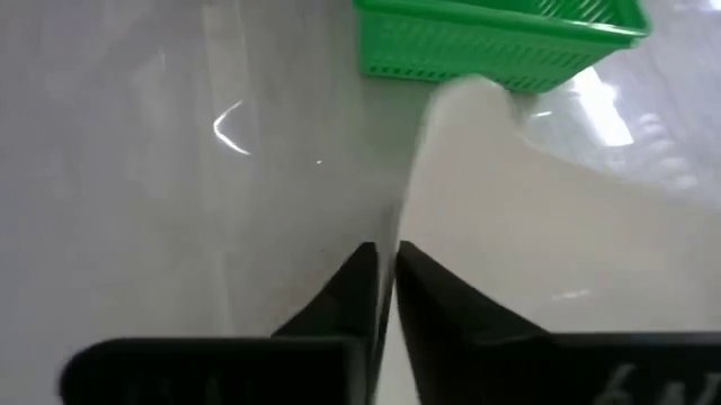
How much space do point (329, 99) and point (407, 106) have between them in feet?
0.14

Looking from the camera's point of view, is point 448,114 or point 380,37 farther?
point 448,114

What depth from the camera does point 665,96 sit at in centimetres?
24.3

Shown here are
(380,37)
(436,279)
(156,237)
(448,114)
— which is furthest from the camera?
(448,114)

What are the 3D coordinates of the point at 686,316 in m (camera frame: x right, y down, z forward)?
(0.173, 0.060, 0.190)

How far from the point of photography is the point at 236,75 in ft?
0.62

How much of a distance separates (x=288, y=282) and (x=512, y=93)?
171mm

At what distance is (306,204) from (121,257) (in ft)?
0.27

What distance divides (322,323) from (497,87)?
7.93 inches

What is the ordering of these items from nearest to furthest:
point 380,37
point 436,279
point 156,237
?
point 436,279 < point 156,237 < point 380,37

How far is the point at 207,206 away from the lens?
16.5 cm

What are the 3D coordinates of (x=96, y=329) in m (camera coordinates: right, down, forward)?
(-0.101, 0.050, 0.141)

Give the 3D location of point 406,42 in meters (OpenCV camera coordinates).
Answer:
(0.025, -0.079, 0.181)

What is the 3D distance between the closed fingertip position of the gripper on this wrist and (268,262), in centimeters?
7.2

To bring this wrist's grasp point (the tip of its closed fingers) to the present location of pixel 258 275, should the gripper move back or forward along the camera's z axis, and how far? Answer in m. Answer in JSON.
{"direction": "forward", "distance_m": 0.050}

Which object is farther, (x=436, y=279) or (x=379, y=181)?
(x=379, y=181)

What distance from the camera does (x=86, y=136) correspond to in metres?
0.17

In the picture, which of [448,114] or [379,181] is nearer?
[379,181]

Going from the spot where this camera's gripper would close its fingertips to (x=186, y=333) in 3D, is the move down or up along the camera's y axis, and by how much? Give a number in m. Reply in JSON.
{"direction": "down", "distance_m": 0.034}

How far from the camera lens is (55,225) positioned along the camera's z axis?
0.15 m

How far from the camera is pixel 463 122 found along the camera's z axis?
207 millimetres

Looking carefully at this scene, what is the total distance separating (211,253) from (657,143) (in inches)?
10.56

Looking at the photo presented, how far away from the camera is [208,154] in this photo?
0.569 ft

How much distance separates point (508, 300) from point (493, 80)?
0.12 meters

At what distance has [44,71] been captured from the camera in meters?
0.17

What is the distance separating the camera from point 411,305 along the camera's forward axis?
84mm

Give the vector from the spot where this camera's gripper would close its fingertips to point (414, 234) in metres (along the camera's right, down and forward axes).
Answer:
(0.017, -0.003, 0.070)
